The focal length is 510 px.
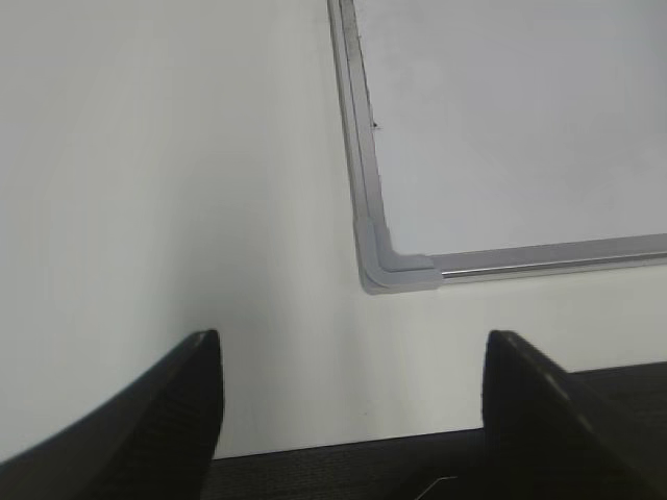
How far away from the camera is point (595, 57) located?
1.221ft

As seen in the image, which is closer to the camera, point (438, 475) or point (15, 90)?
point (438, 475)

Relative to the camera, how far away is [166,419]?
88mm

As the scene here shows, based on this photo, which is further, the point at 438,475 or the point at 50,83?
the point at 50,83

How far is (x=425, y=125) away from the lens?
0.354 m

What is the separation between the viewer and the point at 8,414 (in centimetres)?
29.3

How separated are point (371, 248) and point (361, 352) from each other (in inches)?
2.50

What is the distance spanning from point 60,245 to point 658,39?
1.444 feet

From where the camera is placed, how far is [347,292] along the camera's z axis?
1.046ft

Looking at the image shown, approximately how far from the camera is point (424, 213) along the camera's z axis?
33.1 centimetres

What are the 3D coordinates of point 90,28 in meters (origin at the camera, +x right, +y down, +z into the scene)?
(-0.183, -0.154, 0.389)

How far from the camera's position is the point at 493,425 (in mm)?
112

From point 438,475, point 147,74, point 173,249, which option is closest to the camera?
point 438,475

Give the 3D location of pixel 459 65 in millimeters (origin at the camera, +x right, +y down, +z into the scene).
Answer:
(90, -121, 371)

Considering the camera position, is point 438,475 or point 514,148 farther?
point 514,148

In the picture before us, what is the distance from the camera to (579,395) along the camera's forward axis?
0.287 ft

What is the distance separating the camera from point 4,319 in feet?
1.024

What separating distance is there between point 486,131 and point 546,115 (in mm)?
44

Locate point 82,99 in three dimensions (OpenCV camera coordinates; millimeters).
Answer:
(-178, -95, 368)

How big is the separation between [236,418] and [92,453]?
0.234 metres

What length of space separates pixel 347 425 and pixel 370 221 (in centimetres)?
12.3

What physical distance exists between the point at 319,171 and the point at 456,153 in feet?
0.307

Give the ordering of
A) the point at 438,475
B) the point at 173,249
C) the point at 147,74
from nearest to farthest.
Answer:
1. the point at 438,475
2. the point at 173,249
3. the point at 147,74
